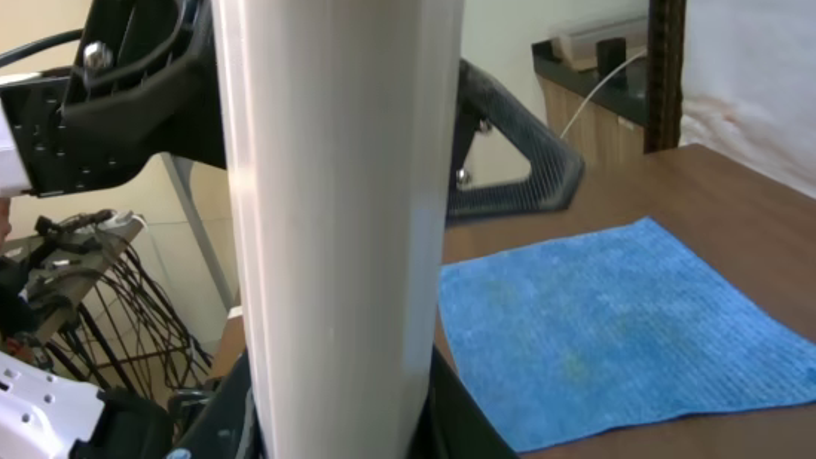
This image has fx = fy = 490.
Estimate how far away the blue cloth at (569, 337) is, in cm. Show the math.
Real size ≈ 30.2 cm
Edge pixels: (455, 357), (754, 305)
Apparent size = √((754 - 455)² + (357 - 305)²) = 303 px
Depth = focal length × real size / apparent size = 490 × 30.2 / 303 = 48.8 cm
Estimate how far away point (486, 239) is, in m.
0.720
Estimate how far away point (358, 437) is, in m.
0.066
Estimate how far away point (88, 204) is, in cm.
145.9
